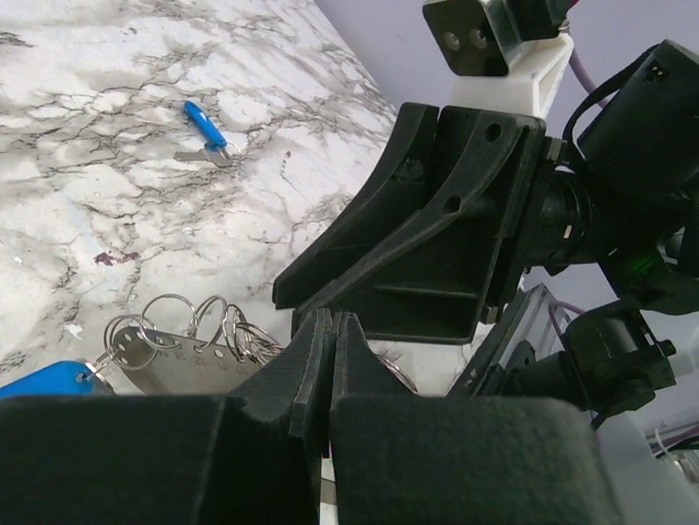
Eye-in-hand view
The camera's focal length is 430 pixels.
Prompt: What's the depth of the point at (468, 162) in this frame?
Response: 17.7 cm

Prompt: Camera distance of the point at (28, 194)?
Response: 22.9 cm

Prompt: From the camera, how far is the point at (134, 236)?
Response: 25.9 cm

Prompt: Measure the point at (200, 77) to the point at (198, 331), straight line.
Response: 26.5 cm

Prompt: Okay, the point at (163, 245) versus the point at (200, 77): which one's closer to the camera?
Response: The point at (163, 245)

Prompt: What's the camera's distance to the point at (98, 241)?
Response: 24.2 cm

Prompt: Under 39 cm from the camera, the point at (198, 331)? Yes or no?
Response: Yes

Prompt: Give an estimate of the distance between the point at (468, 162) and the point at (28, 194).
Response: 22.9 cm

